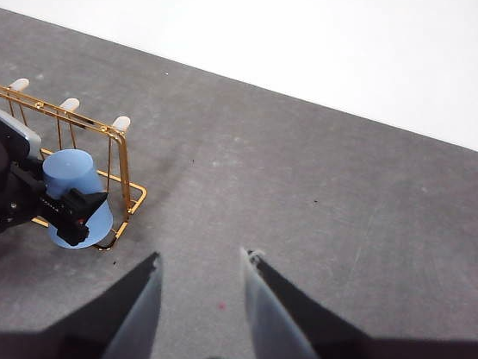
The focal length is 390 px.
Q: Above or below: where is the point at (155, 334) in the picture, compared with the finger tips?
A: below
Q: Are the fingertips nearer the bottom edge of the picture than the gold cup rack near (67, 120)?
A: yes
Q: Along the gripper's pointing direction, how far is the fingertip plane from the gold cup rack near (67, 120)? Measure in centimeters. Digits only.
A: 34.5
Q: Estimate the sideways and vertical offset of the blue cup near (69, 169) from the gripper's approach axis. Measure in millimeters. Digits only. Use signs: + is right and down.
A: (-154, 66)
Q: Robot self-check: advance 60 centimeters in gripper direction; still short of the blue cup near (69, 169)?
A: no
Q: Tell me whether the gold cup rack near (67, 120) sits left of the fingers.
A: yes
